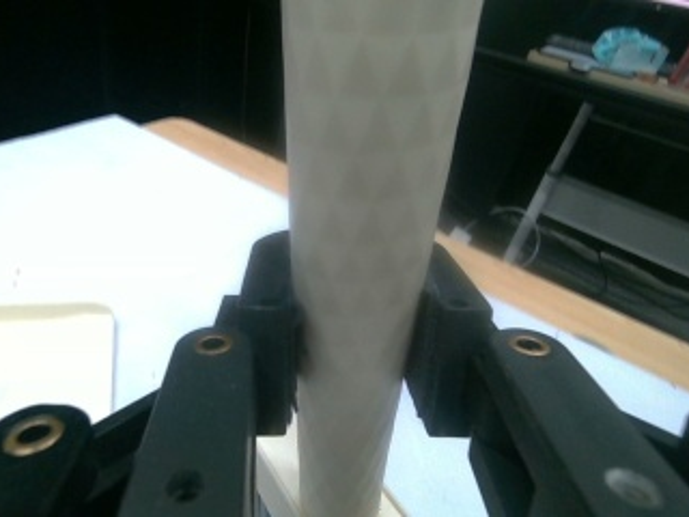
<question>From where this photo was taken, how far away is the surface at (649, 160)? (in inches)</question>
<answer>54.9 inches</answer>
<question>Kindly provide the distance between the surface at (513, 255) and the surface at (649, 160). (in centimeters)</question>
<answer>45.6 centimeters</answer>
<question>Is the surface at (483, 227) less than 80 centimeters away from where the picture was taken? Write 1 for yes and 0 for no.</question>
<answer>0</answer>
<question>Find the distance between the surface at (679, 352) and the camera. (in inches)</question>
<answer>16.4 inches</answer>
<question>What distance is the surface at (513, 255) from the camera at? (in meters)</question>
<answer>1.607 meters</answer>
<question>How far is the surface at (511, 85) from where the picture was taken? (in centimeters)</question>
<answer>154.2 centimeters</answer>
